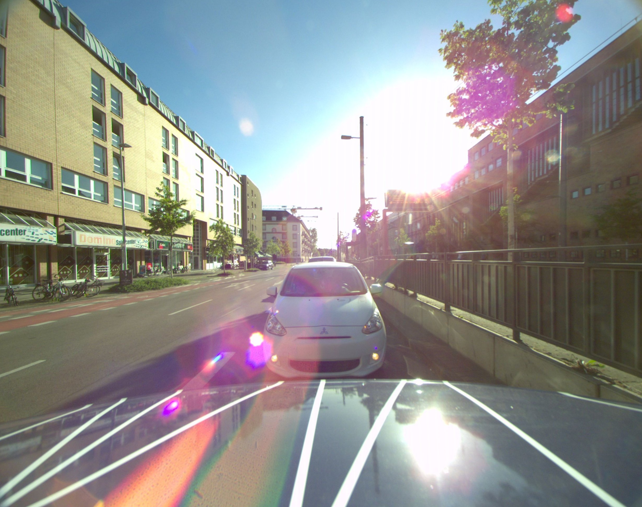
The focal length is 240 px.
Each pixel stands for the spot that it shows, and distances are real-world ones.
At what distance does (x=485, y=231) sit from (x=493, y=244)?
864 cm

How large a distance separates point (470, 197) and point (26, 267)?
190ft

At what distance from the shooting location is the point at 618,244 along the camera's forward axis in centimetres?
2162

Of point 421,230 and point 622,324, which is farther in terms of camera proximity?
point 421,230

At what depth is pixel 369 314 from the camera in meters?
3.24

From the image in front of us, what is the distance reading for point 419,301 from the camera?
211 inches

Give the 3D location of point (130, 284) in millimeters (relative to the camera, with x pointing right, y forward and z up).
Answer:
(-11318, 14272, -1851)

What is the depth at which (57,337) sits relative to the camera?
5.77m

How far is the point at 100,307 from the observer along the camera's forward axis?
9.69 meters

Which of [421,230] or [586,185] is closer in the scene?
[586,185]

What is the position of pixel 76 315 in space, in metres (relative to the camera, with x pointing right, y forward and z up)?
(-8.63, 8.45, -2.18)

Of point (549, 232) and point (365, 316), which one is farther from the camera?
point (549, 232)

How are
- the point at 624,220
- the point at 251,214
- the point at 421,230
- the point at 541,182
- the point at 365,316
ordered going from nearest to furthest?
the point at 365,316
the point at 624,220
the point at 541,182
the point at 251,214
the point at 421,230

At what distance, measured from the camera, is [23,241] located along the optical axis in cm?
1360

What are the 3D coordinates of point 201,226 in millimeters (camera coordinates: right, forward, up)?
(-17701, 35754, 3933)

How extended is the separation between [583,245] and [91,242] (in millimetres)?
44612

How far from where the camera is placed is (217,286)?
54.4 ft

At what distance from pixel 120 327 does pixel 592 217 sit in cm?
3169

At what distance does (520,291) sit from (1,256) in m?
23.2

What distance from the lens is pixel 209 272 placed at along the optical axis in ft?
103

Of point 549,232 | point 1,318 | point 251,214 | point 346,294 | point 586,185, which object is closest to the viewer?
point 346,294

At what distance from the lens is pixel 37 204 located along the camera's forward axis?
1479cm

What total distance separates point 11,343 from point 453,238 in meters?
54.0
